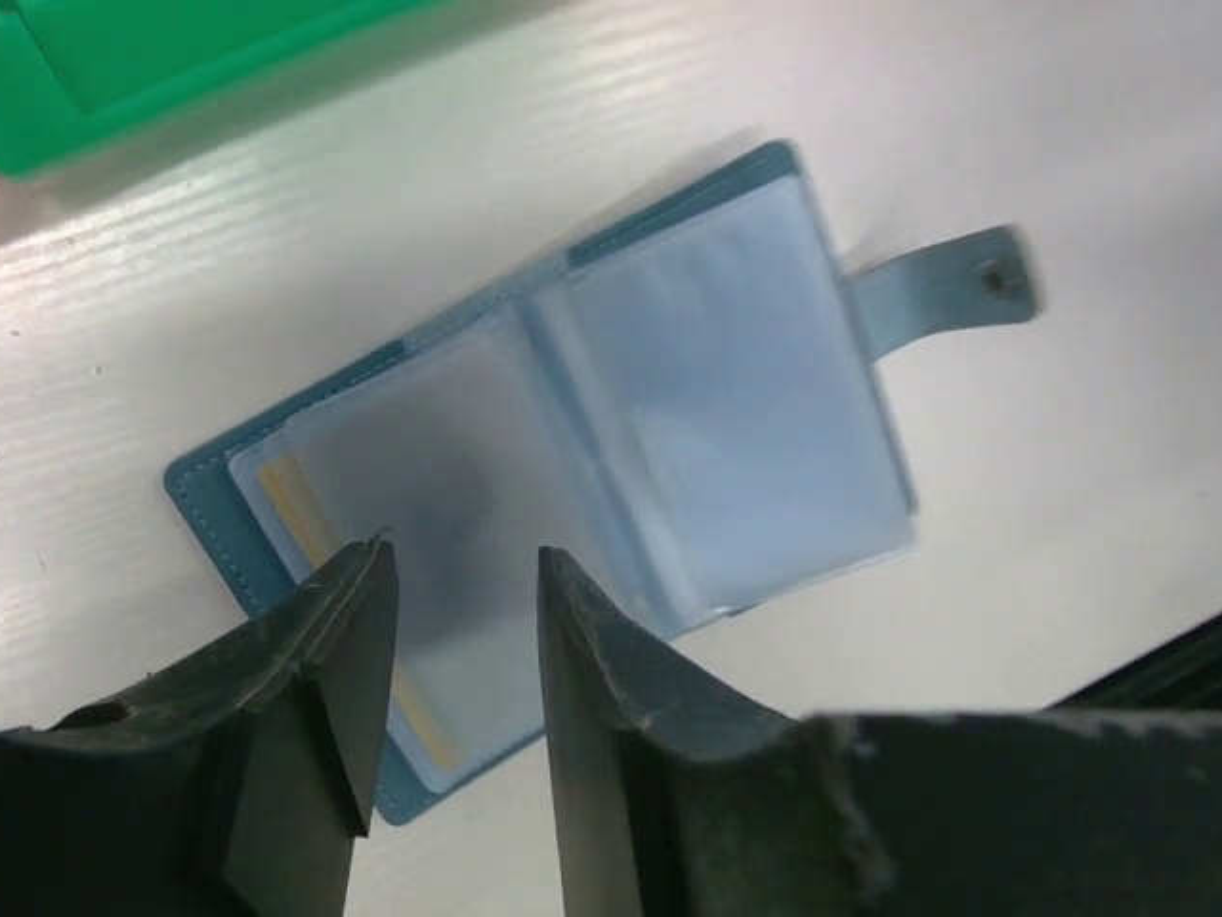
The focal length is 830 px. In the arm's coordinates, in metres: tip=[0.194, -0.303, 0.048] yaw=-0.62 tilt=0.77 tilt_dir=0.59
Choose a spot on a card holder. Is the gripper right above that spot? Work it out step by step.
Card holder: at (627, 415)
Where the gripper would land: (414, 513)
Gap right in the image ≈ 0.049 m
Gap up in the image ≈ 0.020 m
Image right, in the arm's axes = (cos(yaw), sin(yaw)) = (cos(-0.62), sin(-0.62)) = (0.814, -0.581)
Image up, in the arm's axes = (-sin(yaw), cos(yaw)) = (0.581, 0.814)
Move = gap right × image right + gap up × image up = 0.049 × (0.814, -0.581) + 0.020 × (0.581, 0.814) = (0.052, -0.012) m
Target = tip + move = (0.194, -0.303) + (0.052, -0.012) = (0.246, -0.315) m
Distance to move = √(0.052² + (-0.012)²) = 0.053 m
Lined up (within 0.02 m)? 0.053 ≥ 0.02, so no
